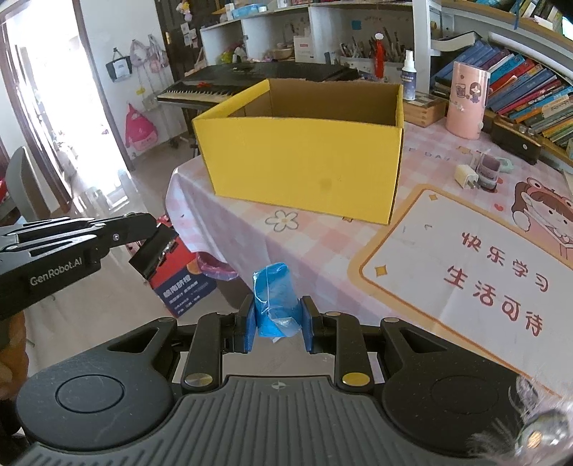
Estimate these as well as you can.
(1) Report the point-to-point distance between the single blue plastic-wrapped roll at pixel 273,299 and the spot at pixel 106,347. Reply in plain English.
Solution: Measured point to point, the single blue plastic-wrapped roll at pixel 273,299 and the spot at pixel 106,347 are 8.1 cm apart.
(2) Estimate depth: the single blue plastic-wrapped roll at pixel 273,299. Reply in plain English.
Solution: The camera is separated from the single blue plastic-wrapped roll at pixel 273,299 by 12.6 cm.
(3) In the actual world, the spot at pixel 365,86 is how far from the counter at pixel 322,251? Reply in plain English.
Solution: Taking depth into account, the spot at pixel 365,86 and the counter at pixel 322,251 are 28.5 cm apart.
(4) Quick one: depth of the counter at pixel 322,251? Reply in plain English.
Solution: The camera is separated from the counter at pixel 322,251 by 27.6 cm.
